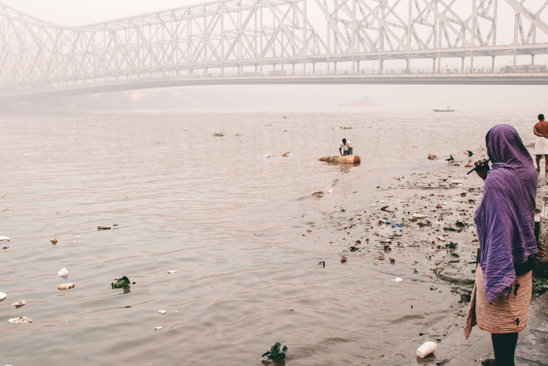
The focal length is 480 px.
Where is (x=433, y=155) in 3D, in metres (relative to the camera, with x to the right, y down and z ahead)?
(5.73, -0.97, 18.04)

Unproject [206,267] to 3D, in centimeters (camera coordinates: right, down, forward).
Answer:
(-85, 107, 599)

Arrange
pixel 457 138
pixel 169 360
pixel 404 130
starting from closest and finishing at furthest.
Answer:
pixel 169 360
pixel 457 138
pixel 404 130

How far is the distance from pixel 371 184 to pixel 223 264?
7018mm

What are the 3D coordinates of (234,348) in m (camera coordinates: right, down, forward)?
(-0.33, 1.40, 4.02)

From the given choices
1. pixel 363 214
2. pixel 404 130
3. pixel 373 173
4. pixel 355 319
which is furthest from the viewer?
pixel 404 130

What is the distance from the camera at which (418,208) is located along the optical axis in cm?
925

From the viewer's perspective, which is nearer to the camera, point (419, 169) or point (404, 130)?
point (419, 169)

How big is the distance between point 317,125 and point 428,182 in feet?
101

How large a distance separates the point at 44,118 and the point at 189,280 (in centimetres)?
7042

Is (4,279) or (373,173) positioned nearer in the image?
(4,279)

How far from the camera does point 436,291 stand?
5308 mm

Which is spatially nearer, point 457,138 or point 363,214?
point 363,214

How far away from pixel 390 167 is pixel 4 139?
75.8 feet

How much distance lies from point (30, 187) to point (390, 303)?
32.3 feet

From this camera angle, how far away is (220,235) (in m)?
7.48

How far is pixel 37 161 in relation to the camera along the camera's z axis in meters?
17.2

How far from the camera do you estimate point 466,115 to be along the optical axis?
75044mm

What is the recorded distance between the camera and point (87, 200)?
10080 millimetres

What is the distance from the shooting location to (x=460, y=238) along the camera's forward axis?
720cm

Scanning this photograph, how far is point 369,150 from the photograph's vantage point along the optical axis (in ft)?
71.1

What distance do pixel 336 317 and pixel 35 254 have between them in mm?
4198

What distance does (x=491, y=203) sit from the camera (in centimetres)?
313
